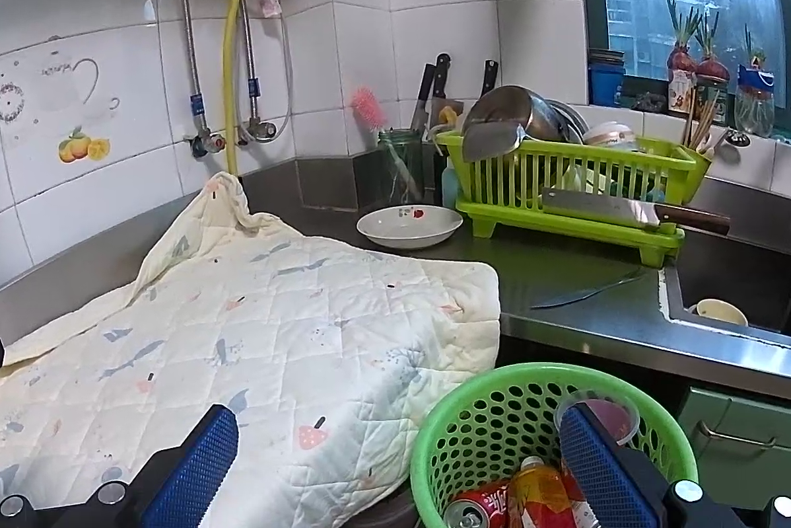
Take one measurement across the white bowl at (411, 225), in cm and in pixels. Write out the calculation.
Actual size ≈ 18.2 cm
Edges: (356, 226), (459, 226)
Apparent size = 459 − 356 = 103 px
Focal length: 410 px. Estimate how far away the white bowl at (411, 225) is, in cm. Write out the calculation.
Distance from the camera = focal length × actual size / apparent size = 410 × 18.2 / 103 = 72.4 cm
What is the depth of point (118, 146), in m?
0.554
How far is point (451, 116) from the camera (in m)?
0.876
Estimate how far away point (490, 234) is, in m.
0.692
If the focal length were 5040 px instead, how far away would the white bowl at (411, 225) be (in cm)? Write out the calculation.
Distance from the camera = focal length × actual size / apparent size = 5040 × 18.2 / 103 = 890.6 cm
